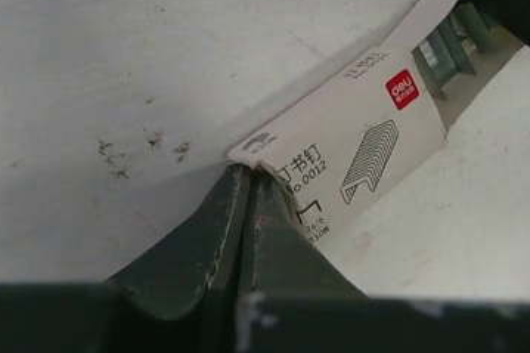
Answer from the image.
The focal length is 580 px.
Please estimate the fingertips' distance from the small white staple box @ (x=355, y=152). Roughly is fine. 28 millimeters
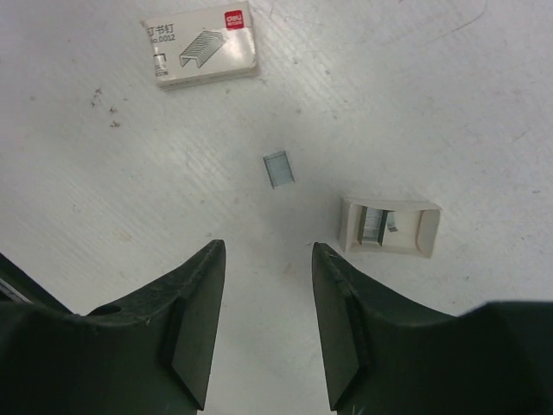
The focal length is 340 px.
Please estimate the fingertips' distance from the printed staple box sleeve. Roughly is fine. 101 millimeters
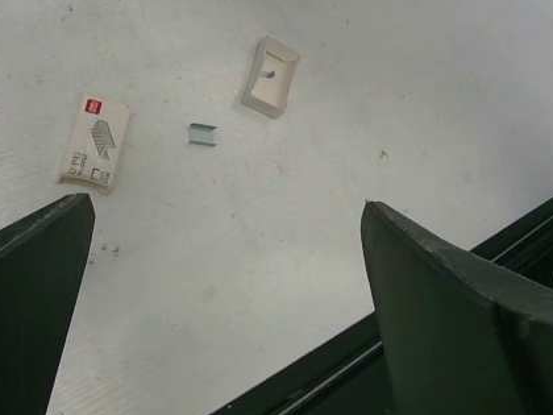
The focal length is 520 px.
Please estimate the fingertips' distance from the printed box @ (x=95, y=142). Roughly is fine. 170 millimeters
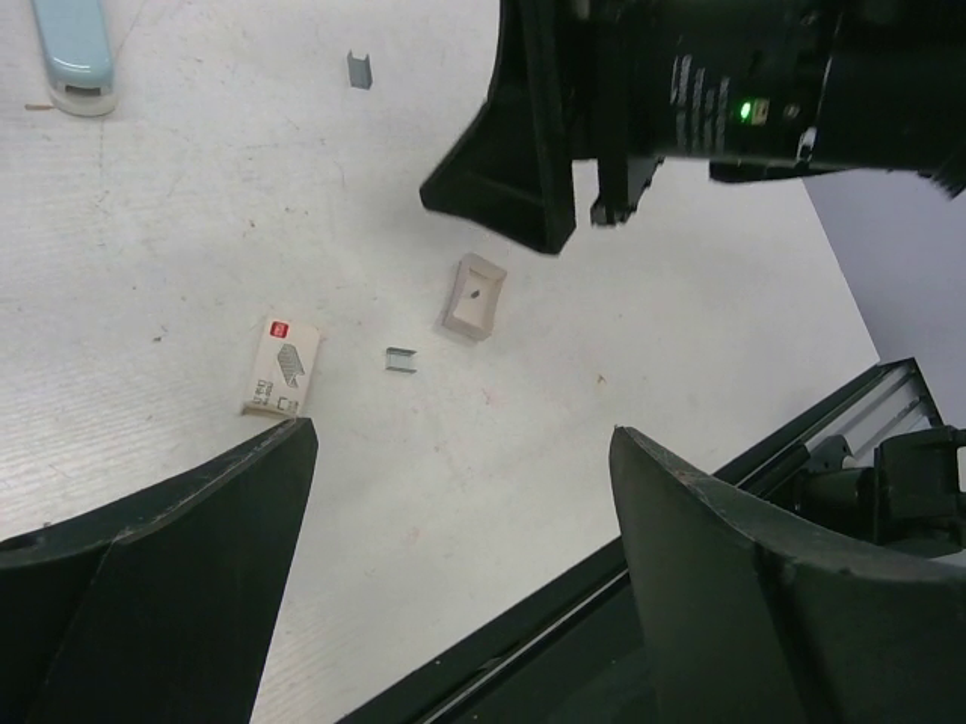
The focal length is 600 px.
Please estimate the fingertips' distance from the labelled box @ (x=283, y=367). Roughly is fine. 188 millimeters
